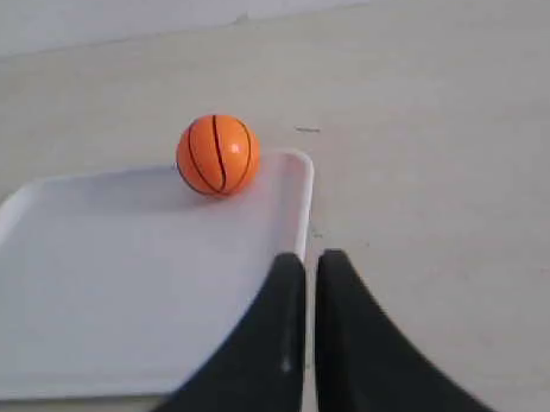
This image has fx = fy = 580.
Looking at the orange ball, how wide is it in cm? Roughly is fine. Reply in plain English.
Roughly 6 cm.
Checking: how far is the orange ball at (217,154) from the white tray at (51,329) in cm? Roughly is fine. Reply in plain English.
They're about 15 cm apart.
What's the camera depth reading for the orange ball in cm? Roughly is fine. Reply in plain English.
Roughly 40 cm from the viewpoint.
